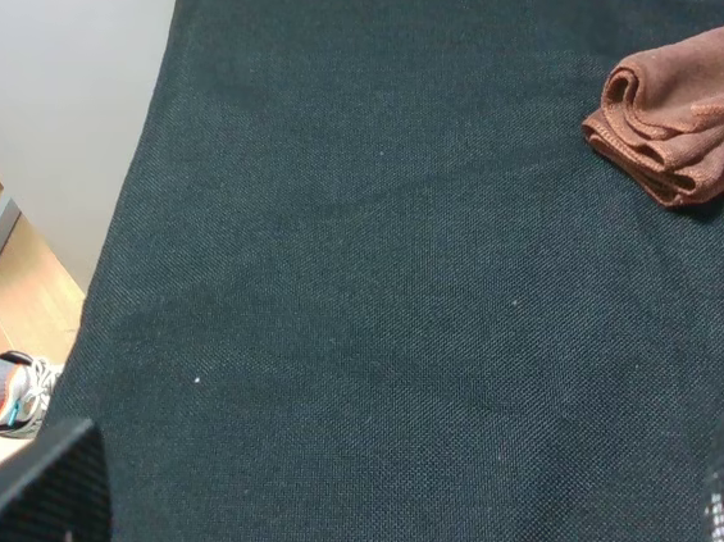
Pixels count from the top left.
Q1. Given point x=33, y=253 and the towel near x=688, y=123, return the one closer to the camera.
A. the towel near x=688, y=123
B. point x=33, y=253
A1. A

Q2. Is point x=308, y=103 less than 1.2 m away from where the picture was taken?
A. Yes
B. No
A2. A

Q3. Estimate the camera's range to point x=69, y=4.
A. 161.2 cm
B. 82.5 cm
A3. B

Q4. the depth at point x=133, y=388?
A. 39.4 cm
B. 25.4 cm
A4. A

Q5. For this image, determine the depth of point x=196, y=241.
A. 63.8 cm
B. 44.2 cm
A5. B

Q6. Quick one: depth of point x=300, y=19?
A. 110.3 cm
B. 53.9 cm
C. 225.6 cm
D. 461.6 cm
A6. B

